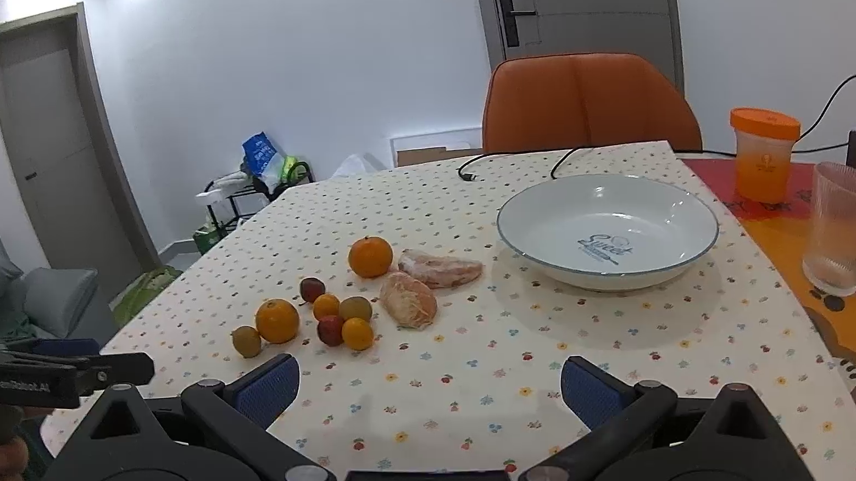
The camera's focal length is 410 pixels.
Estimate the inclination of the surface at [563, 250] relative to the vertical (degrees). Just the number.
88
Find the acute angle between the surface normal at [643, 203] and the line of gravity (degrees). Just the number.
38
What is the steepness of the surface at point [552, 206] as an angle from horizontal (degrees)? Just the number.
39
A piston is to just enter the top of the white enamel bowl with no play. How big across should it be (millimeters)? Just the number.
195
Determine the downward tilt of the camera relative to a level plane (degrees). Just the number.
27
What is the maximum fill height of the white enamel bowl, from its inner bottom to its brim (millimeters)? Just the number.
34
